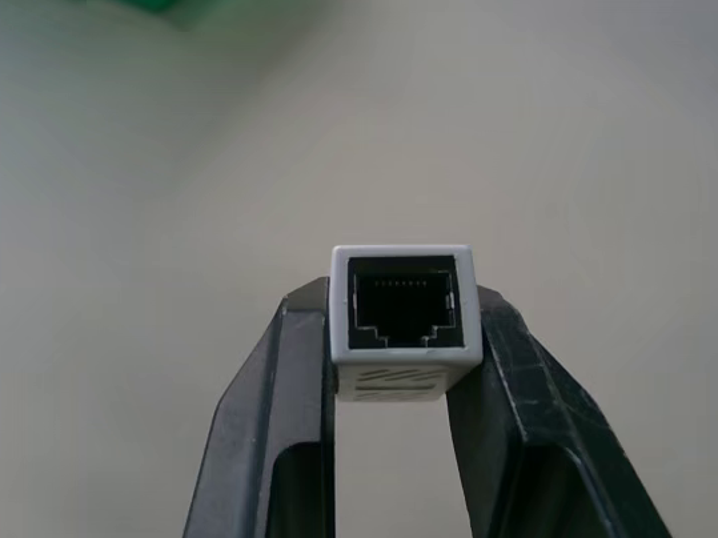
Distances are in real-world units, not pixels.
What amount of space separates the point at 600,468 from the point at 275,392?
0.127 feet

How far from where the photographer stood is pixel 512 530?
66 mm

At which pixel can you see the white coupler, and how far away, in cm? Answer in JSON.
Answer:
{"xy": [402, 321], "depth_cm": 7.6}

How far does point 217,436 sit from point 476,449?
0.035 meters

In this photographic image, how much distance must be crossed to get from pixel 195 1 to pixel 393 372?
19.7 cm

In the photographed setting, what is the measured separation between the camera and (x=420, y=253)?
7.7 cm

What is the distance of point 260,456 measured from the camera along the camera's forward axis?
60mm

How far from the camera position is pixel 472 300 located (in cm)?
7.5

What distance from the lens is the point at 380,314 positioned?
7.6cm

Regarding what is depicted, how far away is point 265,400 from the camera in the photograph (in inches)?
2.59

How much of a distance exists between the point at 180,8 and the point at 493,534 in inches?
8.59

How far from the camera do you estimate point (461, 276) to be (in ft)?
0.251

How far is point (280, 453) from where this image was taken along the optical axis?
0.060m

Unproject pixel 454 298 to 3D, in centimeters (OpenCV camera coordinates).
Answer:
(1.4, 0.4, 7.5)

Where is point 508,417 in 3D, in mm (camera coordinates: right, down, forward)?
(18, 18, 64)
